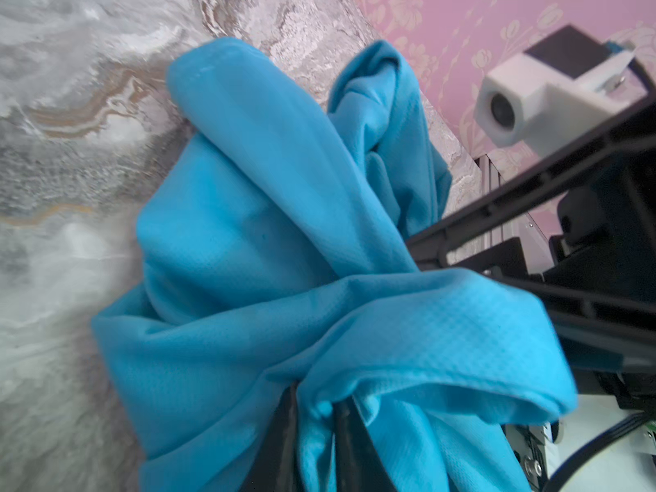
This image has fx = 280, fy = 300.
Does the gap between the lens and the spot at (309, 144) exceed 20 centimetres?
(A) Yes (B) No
(B)
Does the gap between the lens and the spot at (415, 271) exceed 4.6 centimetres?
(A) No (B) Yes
(B)
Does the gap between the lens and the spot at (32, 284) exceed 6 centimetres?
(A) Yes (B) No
(A)
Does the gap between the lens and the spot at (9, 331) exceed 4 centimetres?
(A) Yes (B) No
(A)
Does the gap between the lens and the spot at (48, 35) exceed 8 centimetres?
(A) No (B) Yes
(B)
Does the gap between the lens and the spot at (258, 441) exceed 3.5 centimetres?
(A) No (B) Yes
(B)
